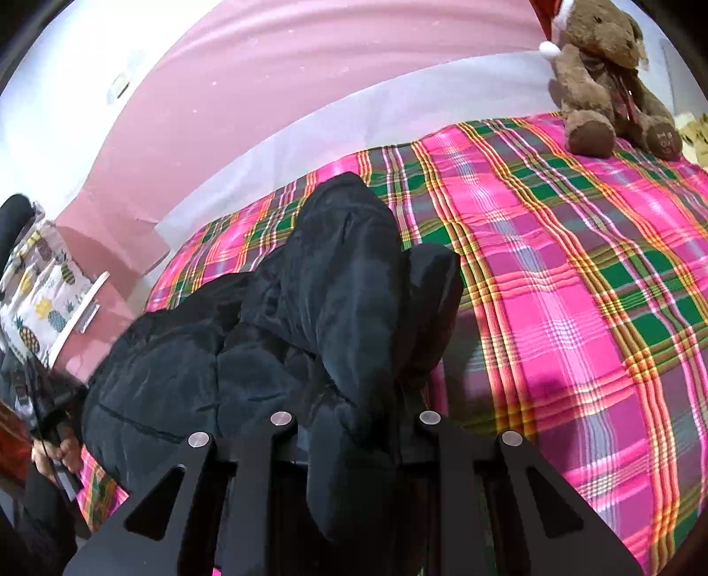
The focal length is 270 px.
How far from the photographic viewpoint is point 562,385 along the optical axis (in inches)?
5.96

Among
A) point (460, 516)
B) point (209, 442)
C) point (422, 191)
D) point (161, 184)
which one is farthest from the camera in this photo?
point (161, 184)

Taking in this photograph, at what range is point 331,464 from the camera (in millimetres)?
64

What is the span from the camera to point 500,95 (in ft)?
1.474

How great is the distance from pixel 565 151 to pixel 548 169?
96 millimetres

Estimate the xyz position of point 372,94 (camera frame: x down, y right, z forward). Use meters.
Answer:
(-0.478, 0.049, 0.512)

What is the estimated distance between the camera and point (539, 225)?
0.873ft

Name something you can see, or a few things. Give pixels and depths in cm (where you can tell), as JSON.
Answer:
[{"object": "jacket", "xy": [275, 336]}, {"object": "bed", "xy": [575, 247], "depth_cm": 22.1}, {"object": "red Santa hat", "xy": [544, 13]}, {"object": "white rack", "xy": [79, 319]}]

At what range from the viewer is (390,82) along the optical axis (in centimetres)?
48.4

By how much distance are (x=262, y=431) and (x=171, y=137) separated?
92.3 centimetres

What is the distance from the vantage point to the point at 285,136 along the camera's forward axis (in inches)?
24.13

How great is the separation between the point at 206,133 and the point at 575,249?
87.1 centimetres

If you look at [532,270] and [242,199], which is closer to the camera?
[532,270]

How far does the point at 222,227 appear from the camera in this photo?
2.426 ft

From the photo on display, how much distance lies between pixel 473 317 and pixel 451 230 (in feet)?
0.450

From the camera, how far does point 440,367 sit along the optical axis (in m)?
0.214

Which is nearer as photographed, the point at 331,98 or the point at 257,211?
the point at 331,98

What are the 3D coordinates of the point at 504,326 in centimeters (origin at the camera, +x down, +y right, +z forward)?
(2.5, 13.3, 21.0)
